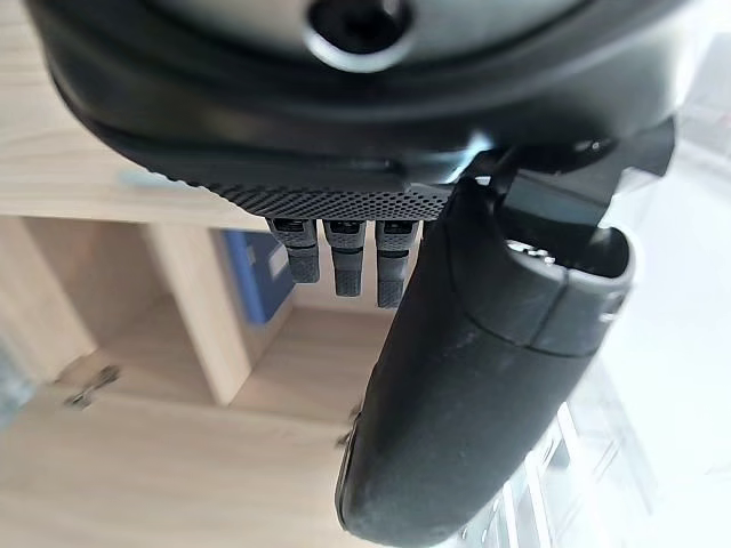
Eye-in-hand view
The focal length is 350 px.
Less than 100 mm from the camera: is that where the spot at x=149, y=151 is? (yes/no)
Yes.
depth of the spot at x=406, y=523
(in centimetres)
6.9 cm.
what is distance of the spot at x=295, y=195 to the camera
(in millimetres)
85 mm or so.
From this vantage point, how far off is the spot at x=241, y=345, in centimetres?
Around 62.1 cm.
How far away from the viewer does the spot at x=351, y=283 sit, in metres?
Its depth is about 0.189 m.
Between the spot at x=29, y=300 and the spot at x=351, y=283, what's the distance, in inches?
Straight line: 29.7 in.
